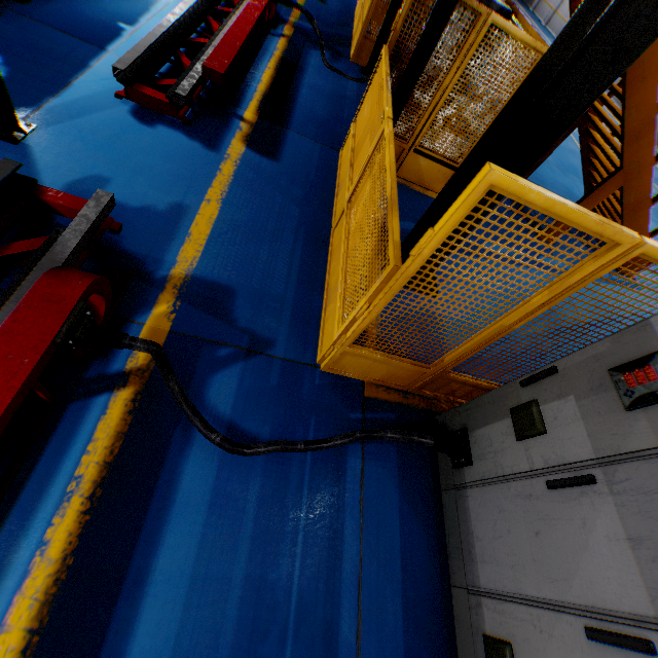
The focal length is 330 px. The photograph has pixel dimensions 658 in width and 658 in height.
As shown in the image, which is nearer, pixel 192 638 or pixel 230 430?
pixel 192 638

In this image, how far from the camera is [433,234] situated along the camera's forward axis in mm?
1792

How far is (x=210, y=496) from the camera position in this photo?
2.38 m

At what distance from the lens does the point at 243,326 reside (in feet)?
10.4

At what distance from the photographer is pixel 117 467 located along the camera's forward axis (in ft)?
7.47

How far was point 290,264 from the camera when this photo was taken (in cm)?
380

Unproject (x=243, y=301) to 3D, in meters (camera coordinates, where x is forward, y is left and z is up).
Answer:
(3.32, 0.87, 0.27)

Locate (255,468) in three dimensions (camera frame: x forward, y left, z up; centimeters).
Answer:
(259, 58, -109)

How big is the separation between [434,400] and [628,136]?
5193 mm

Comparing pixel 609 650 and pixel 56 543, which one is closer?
pixel 609 650

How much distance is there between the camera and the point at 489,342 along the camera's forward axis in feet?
8.55

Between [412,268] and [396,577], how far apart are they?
2.36 m

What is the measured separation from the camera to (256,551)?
2.32 meters

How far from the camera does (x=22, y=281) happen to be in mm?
2369

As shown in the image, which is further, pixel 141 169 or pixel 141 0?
pixel 141 0

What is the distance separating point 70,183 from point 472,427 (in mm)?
4488

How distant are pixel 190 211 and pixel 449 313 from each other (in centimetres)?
342

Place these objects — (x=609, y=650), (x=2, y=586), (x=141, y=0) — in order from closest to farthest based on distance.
(x=609, y=650), (x=2, y=586), (x=141, y=0)

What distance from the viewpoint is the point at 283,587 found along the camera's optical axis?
227cm

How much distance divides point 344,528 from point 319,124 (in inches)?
234

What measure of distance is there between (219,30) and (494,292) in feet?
20.2

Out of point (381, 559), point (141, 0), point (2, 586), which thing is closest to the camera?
point (2, 586)

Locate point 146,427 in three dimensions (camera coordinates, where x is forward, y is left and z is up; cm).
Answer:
(246, 136, -73)
